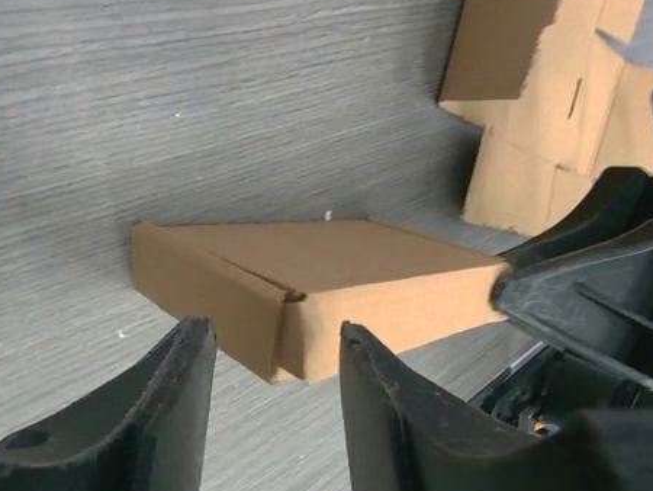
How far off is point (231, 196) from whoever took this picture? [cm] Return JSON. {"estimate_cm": 23}
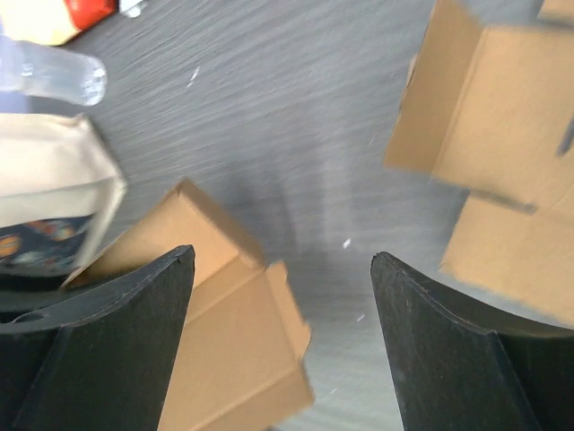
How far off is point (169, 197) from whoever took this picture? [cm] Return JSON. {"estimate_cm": 24}
